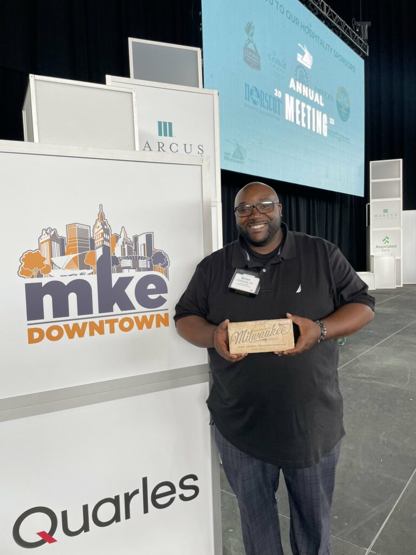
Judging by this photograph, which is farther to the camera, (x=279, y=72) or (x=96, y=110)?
(x=279, y=72)

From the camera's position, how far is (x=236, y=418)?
1097 millimetres

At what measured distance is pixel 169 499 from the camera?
3.78ft

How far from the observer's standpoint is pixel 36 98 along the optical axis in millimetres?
1630

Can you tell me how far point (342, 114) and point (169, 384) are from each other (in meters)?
7.43

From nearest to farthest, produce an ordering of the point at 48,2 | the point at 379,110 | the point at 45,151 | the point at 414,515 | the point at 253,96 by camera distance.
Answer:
the point at 45,151, the point at 414,515, the point at 48,2, the point at 253,96, the point at 379,110

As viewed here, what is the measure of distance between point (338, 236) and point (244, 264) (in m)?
8.90

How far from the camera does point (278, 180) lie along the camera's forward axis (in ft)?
19.0

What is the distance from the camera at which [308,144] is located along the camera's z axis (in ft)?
20.6

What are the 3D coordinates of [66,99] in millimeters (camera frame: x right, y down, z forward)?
(-609, -765, 1685)

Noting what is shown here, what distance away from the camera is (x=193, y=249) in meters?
1.16

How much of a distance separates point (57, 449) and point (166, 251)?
590 millimetres

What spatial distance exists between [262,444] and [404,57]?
449 inches

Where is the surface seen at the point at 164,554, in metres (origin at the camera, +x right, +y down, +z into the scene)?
(-0.13, 0.82, 1.16)

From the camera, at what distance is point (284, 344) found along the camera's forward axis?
93 cm

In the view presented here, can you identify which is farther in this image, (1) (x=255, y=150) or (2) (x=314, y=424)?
(1) (x=255, y=150)

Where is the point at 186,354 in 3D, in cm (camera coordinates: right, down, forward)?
(-7, 23, 116)

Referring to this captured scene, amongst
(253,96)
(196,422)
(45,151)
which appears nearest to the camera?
(45,151)

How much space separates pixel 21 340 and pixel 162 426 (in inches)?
18.1

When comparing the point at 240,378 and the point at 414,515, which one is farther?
the point at 414,515

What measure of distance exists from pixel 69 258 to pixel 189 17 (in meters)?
5.27

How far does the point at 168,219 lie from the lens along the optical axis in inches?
43.7

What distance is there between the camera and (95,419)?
1.04m
